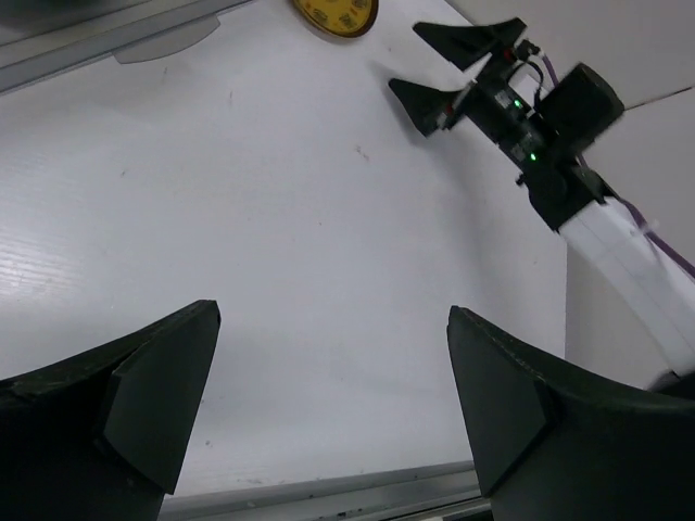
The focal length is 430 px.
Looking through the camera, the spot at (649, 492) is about 0.05 meters away.
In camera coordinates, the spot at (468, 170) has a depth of 0.67 meters.
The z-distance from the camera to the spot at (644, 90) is 0.82 meters.
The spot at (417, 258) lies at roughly 0.58 meters from the camera.
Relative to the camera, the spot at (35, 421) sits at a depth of 0.06 meters.
